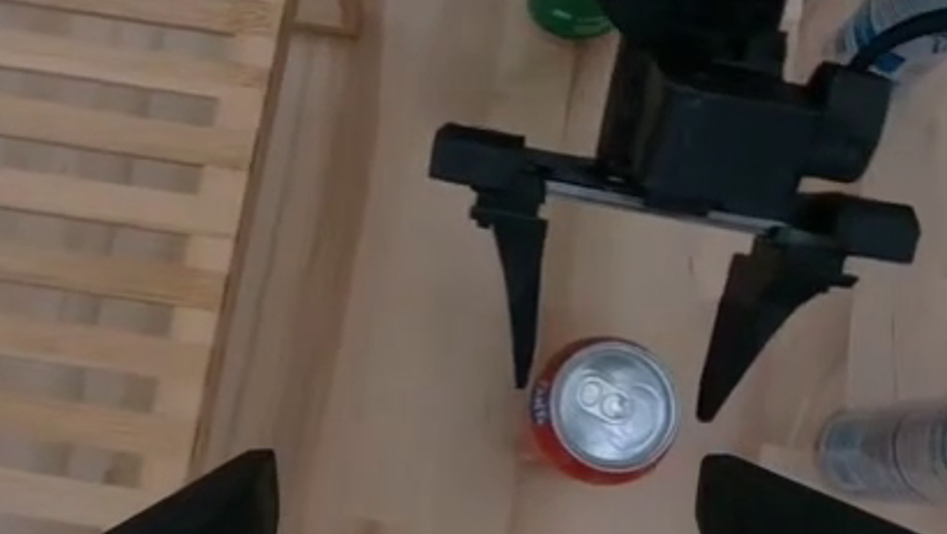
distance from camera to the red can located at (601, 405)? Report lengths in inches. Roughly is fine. 12 inches
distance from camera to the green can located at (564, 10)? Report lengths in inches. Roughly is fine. 17 inches
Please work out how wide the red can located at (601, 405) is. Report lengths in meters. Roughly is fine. 0.06 meters
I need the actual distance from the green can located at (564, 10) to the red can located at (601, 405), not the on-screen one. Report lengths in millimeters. 254 millimeters
